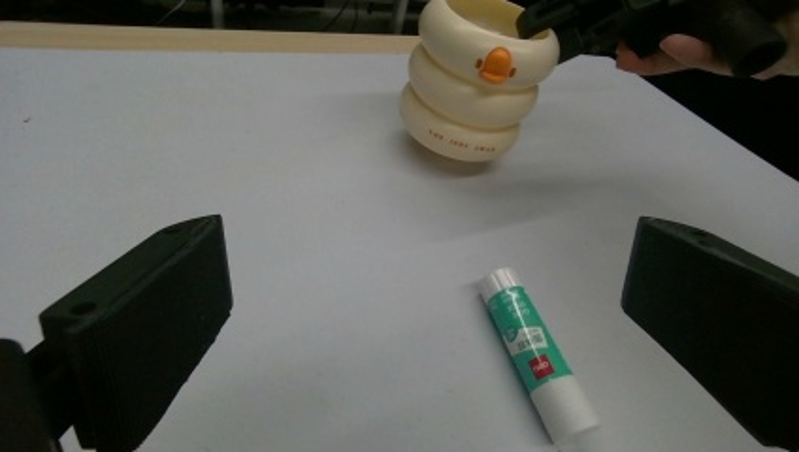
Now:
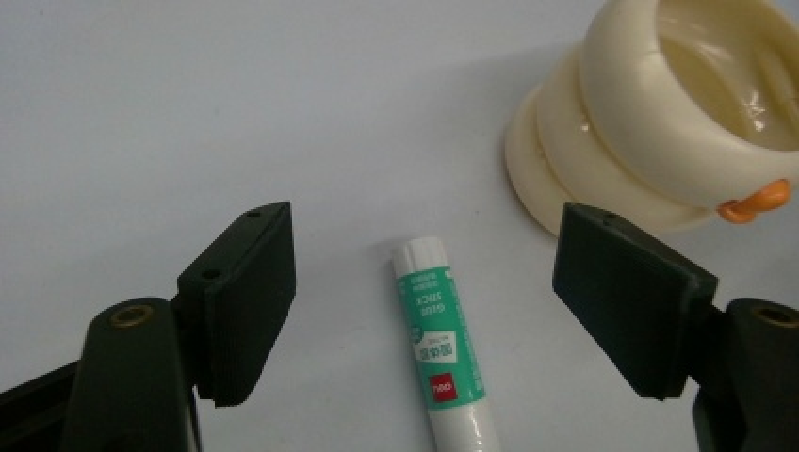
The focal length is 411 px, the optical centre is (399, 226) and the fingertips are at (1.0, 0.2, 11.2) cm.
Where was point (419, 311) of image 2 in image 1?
[511, 315]
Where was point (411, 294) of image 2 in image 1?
[502, 305]
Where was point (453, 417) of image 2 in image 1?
[554, 387]
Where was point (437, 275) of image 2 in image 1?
[518, 290]
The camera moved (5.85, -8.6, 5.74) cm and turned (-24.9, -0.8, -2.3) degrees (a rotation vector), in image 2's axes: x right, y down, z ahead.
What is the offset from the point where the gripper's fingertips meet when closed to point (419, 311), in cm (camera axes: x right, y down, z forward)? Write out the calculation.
In image 1: (511, 315)
Lens distortion: small
With the camera's turn undone = (511, 315) rotated by (24.9, 0.8, 2.3) degrees = (517, 138)
Shift in y = 138 - 311 = -173 px
Pixels from centre = 138 - 226 = -88 px
Depth = (focal length * move down - pixels from centre * move ahead) / shift = (411 * (-8.6) - (-88) * 5.74) / (-173) = (-3534.6 - (-505.12)) / (-173) = -3029.48 / (-173) = 17.5 cm
Right of the camera = (x - centre x) * depth / focal length = (419 - 399) * 17.5 / 411 = 0.9 cm
Down from the camera = (y - centre y) * depth / focal length = (311 - 226) * 17.5 / 411 = 3.6 cm
From the fingertips = (right, down, depth) - fingertips = (0.9, 3.6, 17.5) - (1.0, 0.2, 11.2) = (-0.1, 3.4, 6.3) cm
Is that point where the fingertips would close? no
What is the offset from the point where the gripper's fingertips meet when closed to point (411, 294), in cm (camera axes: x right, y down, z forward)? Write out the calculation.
In image 1: (502, 305)
Lens distortion: small
With the camera's turn undone = (502, 305) rotated by (24.9, 0.8, 2.3) degrees = (510, 128)
Shift in y = 128 - 294 = -166 px
Pixels from centre = 128 - 226 = -98 px
Depth = (focal length * move down - pixels from centre * move ahead) / shift = (411 * (-8.6) - (-98) * 5.74) / (-166) = (-3534.6 - (-562.52)) / (-166) = -2972.08 / (-166) = 17.9 cm
Right of the camera = (x - centre x) * depth / focal length = (411 - 399) * 17.9 / 411 = 0.5 cm
Down from the camera = (y - centre y) * depth / focal length = (294 - 226) * 17.9 / 411 = 3.0 cm
From the fingertips = (right, down, depth) - fingertips = (0.5, 3.0, 17.9) - (1.0, 0.2, 11.2) = (-0.5, 2.8, 6.7) cm
Is that point where the fingertips would close? no
